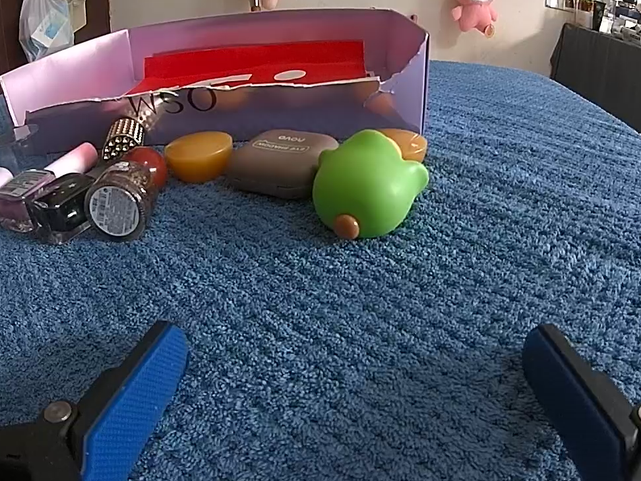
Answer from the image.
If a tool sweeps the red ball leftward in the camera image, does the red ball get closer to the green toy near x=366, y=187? No
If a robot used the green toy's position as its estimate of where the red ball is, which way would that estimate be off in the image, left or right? Right
